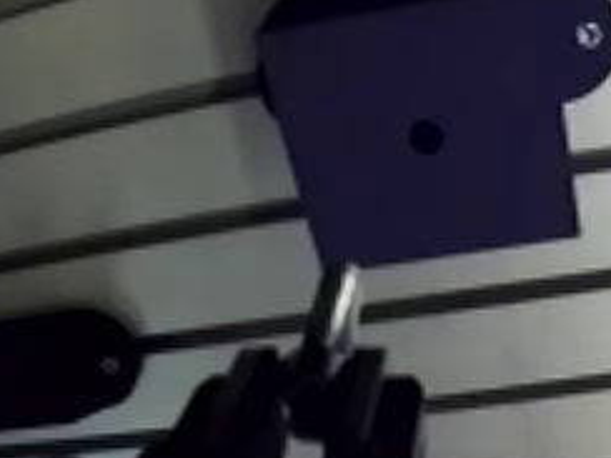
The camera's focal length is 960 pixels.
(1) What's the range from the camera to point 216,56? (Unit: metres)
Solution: Looks like 0.325 metres.
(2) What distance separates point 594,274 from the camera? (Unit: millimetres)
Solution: Point 594,274 sits about 351 millimetres away.
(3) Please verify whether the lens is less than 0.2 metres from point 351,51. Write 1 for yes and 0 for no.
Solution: 0
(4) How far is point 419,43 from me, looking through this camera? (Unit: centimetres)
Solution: 23.8 centimetres or so.
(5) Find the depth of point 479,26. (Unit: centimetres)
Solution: Its depth is about 23.3 centimetres.
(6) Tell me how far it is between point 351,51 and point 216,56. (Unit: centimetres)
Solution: 9.4 centimetres
